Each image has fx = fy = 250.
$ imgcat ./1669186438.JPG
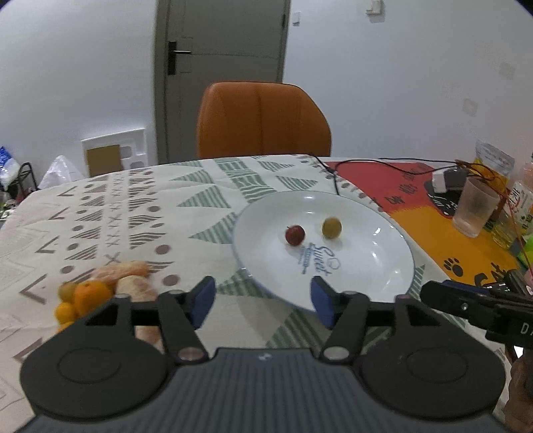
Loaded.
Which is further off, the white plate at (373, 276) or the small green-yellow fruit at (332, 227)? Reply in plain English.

The more distant is the small green-yellow fruit.

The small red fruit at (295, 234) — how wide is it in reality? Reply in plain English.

2.4 centimetres wide.

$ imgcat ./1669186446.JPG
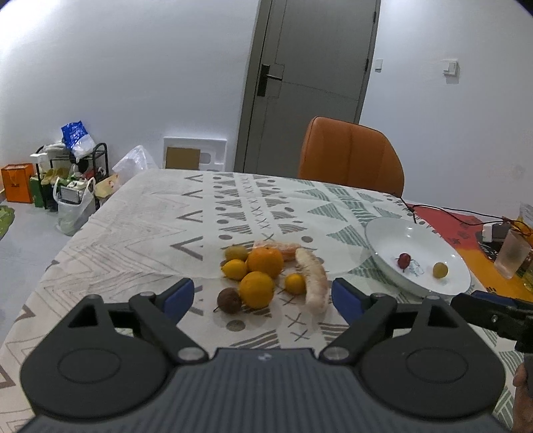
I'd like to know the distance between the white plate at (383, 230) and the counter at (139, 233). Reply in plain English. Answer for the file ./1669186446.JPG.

~38.4 centimetres

